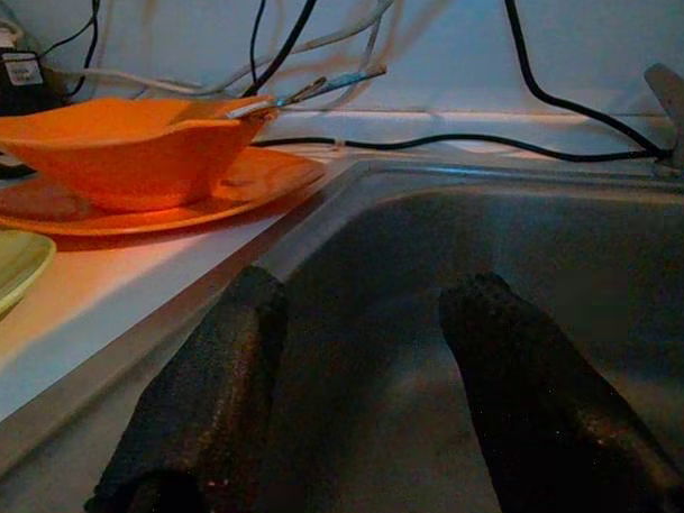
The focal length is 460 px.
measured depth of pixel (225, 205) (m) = 0.287
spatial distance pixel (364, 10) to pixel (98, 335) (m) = 0.359
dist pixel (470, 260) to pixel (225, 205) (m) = 0.189
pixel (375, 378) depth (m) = 0.337
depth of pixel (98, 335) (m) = 0.170
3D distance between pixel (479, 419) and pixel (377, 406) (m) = 0.256
